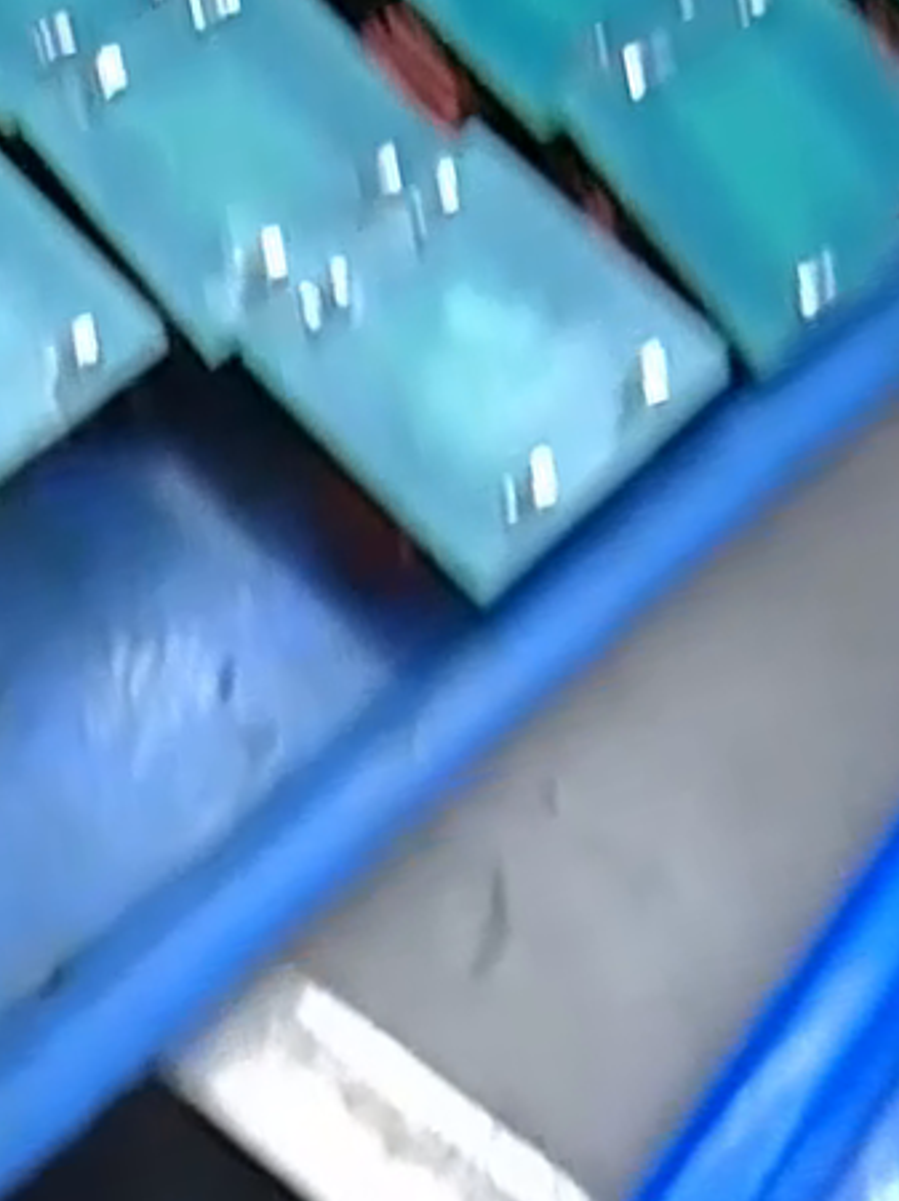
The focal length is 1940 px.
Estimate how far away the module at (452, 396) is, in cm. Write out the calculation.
Edges: (360, 224), (618, 492)
Physical size ≈ 4.8 cm
Size in pixels = √((618 - 360)² + (492 - 224)²) = 372 px
Depth = focal length × physical size / size in pixels = 1940 × 4.8 / 372 = 25.0 cm
